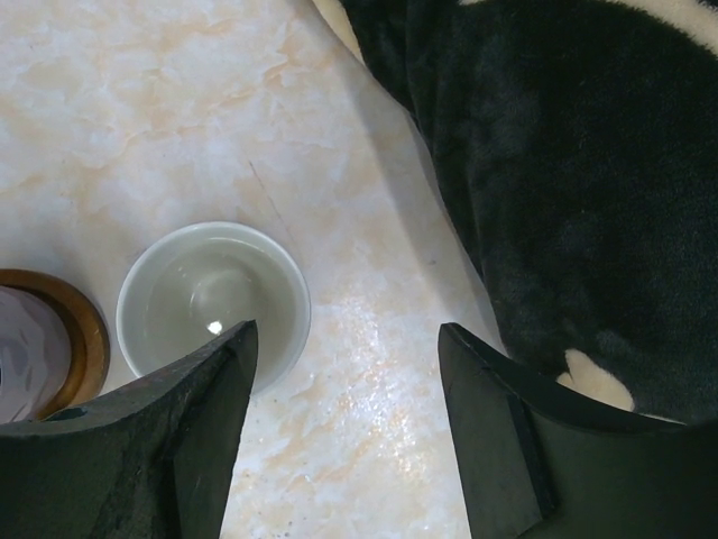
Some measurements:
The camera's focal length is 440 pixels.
Ranking the light blue cup seen at (x=213, y=298) and pixel (x=462, y=380) by distance from the camera, which comes out farther?

The light blue cup seen at (x=213, y=298)

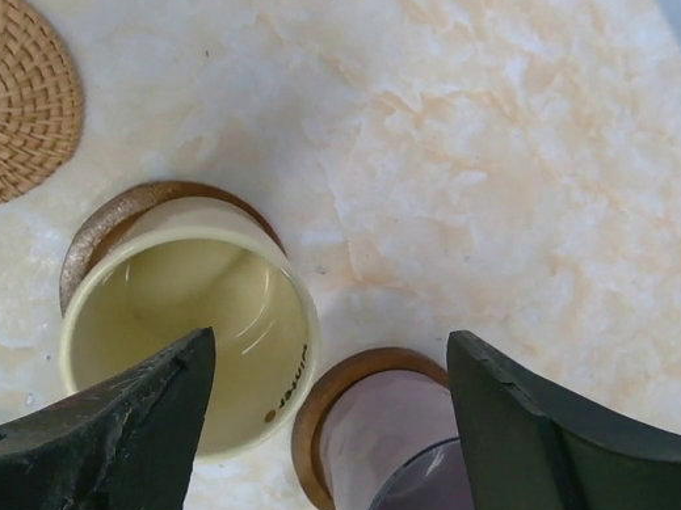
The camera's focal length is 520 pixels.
Ranking pixel (x=362, y=253) and the dark coaster seen at (x=122, y=220) by distance from the camera, which comes out farther?

Pixel (x=362, y=253)

